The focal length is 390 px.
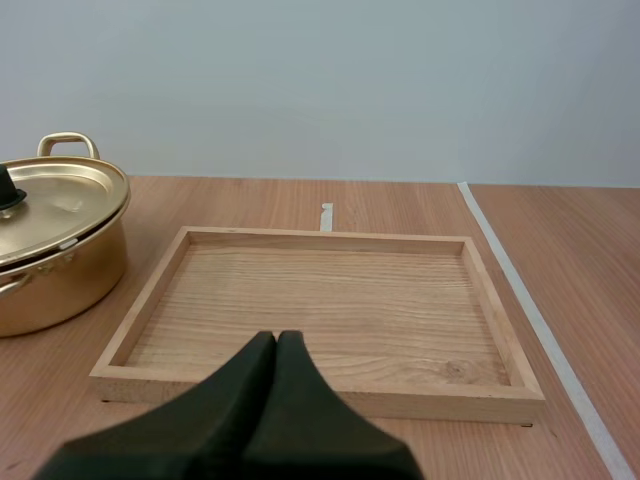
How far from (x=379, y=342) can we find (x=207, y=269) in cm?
15.4

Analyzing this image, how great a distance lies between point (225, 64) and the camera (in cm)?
40.3

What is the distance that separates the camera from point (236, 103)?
427mm

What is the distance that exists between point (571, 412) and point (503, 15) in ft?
1.143

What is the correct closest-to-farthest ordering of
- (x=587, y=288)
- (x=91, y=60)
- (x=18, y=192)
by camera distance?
(x=18, y=192), (x=587, y=288), (x=91, y=60)

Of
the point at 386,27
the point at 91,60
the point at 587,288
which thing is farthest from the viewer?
the point at 91,60

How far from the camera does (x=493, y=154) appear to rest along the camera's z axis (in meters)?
0.449

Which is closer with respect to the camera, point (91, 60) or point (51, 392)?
point (51, 392)

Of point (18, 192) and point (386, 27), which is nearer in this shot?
point (18, 192)

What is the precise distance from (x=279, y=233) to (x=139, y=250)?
13.4 cm

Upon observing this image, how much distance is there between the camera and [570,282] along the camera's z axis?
0.326m

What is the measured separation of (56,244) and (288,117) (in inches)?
10.73

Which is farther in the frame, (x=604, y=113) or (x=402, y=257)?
(x=604, y=113)

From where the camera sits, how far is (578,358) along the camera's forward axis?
26.3 cm

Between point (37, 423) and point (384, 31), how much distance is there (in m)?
0.417

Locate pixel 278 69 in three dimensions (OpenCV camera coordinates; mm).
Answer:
(-46, -183, 404)

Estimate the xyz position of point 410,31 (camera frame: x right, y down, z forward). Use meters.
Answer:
(0.086, -0.209, 0.378)

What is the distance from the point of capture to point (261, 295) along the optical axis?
0.299 meters

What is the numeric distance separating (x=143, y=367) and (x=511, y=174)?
17.16 inches

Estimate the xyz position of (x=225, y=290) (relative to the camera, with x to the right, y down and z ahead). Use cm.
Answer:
(-7.6, 3.6, 30.3)

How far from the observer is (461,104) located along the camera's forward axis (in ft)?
1.370

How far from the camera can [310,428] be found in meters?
0.060

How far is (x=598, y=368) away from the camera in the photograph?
0.839 feet
